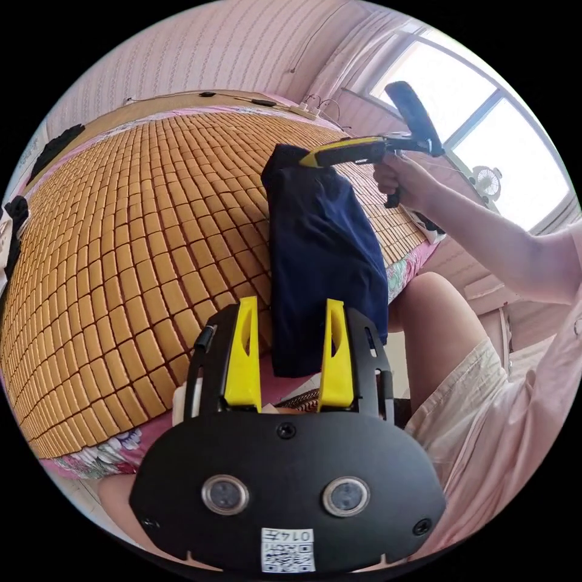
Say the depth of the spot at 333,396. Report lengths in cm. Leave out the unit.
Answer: 6.1
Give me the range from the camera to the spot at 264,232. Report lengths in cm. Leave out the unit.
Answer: 22.6
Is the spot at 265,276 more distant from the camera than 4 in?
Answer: yes
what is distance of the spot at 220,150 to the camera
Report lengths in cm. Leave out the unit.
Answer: 28.0
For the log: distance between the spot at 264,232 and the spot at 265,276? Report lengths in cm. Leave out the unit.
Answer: 7.0
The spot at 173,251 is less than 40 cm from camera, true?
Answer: yes
